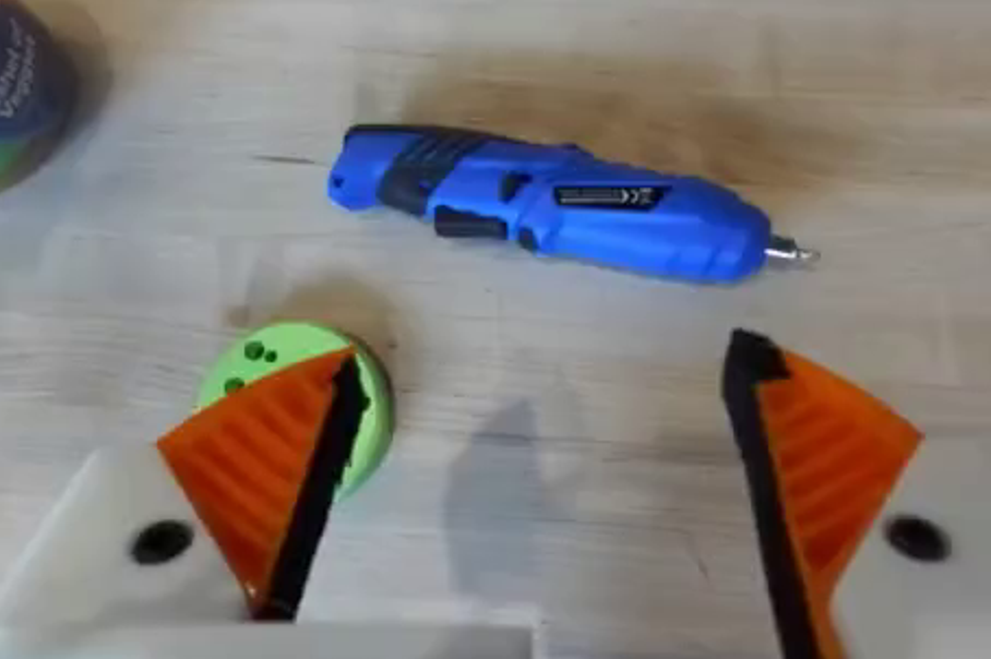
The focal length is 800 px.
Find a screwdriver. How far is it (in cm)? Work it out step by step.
Position in the image: (551, 204)
Edges: (336, 158), (797, 246)
Apparent span = √((797 − 336)² + (246 − 158)²) = 469 px
Physical span ≈ 22.6 cm
Distance = focal length × physical span ÷ apparent span = 800 × 22.6 ÷ 469 = 38.6 cm
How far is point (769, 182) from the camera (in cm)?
40.0
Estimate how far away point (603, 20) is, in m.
0.429
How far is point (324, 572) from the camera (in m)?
0.378
